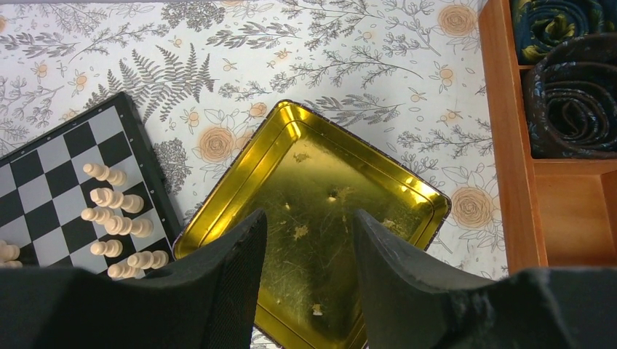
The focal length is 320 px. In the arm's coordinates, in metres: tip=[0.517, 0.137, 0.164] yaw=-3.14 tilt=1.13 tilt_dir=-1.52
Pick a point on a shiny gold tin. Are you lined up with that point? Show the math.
Shiny gold tin: pixel (307, 172)
Spot straight below the gripper: (329, 237)
Offset right in the picture ~ -0.021 m
Offset up in the picture ~ 0.063 m
Picture right, in the arm's axes = (cos(yaw), sin(yaw)) = (cos(-3.14), sin(-3.14)) = (-1.000, -0.002)
Picture up, in the arm's axes = (-sin(yaw), cos(yaw)) = (0.002, -1.000)
Move = offset right * picture right + offset up * picture up = -0.021 * (-1.000, -0.002) + 0.063 * (0.002, -1.000) = (0.021, -0.063) m
Goal = tip + move = (0.517, 0.137) + (0.021, -0.063) = (0.538, 0.074) m
Length of the move = sqrt(0.021**2 + (-0.063)**2) = 0.066 m
Lined up (within 0.02 m)? 0.066 >= 0.02, so no
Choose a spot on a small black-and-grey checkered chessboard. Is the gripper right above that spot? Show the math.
Small black-and-grey checkered chessboard: pixel (46, 185)
Spot straight below the gripper: (329, 237)
Offset right in the picture ~ -0.295 m
Offset up in the picture ~ 0.055 m
Picture right, in the arm's axes = (cos(yaw), sin(yaw)) = (cos(-3.14), sin(-3.14)) = (-1.000, -0.002)
Picture up, in the arm's axes = (-sin(yaw), cos(yaw)) = (0.002, -1.000)
Move = offset right * picture right + offset up * picture up = -0.295 * (-1.000, -0.002) + 0.055 * (0.002, -1.000) = (0.295, -0.054) m
Goal = tip + move = (0.517, 0.137) + (0.295, -0.054) = (0.812, 0.083) m
Length of the move = sqrt(0.295**2 + (-0.054)**2) = 0.300 m
Lined up (within 0.02 m)? 0.300 >= 0.02, so no
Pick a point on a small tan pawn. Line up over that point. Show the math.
Small tan pawn: pixel (108, 249)
Spot straight below the gripper: (329, 237)
Offset right in the picture ~ -0.203 m
Offset up in the picture ~ -0.011 m
Picture right, in the arm's axes = (cos(yaw), sin(yaw)) = (cos(-3.14), sin(-3.14)) = (-1.000, -0.002)
Picture up, in the arm's axes = (-sin(yaw), cos(yaw)) = (0.002, -1.000)
Move = offset right * picture right + offset up * picture up = -0.203 * (-1.000, -0.002) + (-0.011) * (0.002, -1.000) = (0.203, 0.011) m
Goal = tip + move = (0.517, 0.137) + (0.203, 0.011) = (0.720, 0.148) m
Length of the move = sqrt(0.203**2 + 0.011**2) = 0.203 m
Lined up before moving (within 0.02 m)? 0.203 >= 0.02, so no
